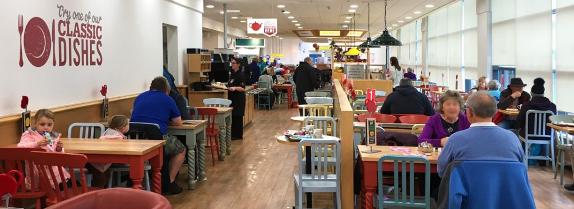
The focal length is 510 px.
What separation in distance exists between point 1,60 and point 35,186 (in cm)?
141

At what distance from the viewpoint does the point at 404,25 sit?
21.6 metres

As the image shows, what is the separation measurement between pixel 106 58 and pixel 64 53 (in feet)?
3.41

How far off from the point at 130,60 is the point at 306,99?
2747 mm

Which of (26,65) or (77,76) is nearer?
(26,65)

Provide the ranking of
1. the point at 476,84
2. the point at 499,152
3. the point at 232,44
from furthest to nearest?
the point at 232,44 > the point at 476,84 > the point at 499,152

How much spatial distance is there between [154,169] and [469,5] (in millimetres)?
10309

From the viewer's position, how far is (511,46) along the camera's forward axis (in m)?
9.87

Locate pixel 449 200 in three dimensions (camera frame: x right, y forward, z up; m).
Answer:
(0.90, 2.84, -0.53)

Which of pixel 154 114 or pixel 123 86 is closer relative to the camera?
pixel 154 114

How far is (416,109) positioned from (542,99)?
184cm

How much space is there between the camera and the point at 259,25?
1315cm

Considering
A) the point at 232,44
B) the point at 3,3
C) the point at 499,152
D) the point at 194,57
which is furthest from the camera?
the point at 232,44

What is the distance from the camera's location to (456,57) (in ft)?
45.9

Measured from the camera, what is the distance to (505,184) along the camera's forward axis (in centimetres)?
279

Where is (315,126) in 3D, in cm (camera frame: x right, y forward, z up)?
(31, 554, -24)

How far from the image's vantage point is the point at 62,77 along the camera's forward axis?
5684 mm

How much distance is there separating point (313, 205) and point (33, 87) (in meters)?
3.05

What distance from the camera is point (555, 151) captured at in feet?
23.8

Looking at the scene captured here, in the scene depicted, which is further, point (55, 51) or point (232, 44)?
point (232, 44)

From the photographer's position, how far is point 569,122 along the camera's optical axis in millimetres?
6312

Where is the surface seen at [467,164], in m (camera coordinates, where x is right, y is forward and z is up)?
(1.00, 2.83, -0.33)

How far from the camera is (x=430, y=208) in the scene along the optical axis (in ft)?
11.8
